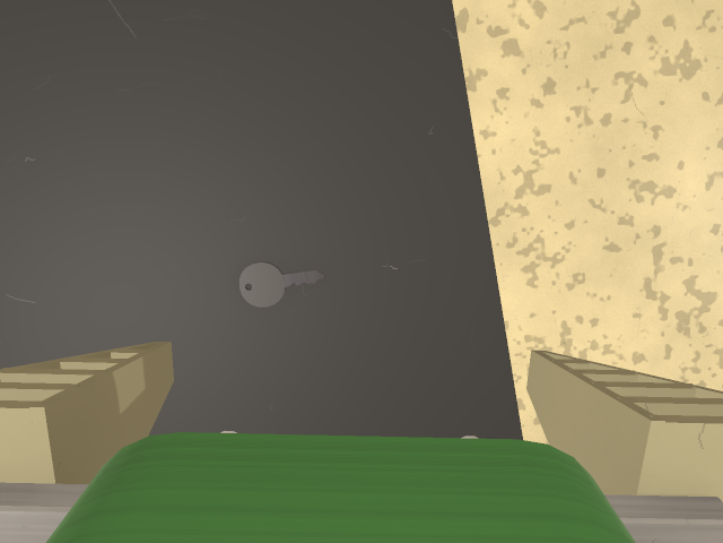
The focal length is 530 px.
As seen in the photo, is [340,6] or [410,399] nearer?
[340,6]

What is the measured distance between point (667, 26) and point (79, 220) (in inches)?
12.84

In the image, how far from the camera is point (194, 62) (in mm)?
276

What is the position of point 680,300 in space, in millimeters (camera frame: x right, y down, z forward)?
(178, 16, 296)

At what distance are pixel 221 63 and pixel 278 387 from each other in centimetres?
18.0

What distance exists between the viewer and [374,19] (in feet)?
0.888

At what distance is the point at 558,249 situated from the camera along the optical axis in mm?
292

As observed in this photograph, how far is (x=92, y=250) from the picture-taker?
0.970ft

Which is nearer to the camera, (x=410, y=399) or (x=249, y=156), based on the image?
(x=249, y=156)

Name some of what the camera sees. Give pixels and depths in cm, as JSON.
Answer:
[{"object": "key", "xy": [270, 283], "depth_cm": 29.5}]

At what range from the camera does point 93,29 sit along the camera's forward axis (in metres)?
0.273

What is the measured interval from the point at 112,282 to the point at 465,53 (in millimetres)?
229

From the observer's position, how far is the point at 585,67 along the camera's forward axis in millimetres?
273

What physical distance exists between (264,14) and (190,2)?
0.126 feet

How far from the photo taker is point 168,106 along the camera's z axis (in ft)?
0.919

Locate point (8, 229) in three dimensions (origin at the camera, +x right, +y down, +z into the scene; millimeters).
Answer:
(-196, -23, 294)

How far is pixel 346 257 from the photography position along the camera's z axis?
0.294m
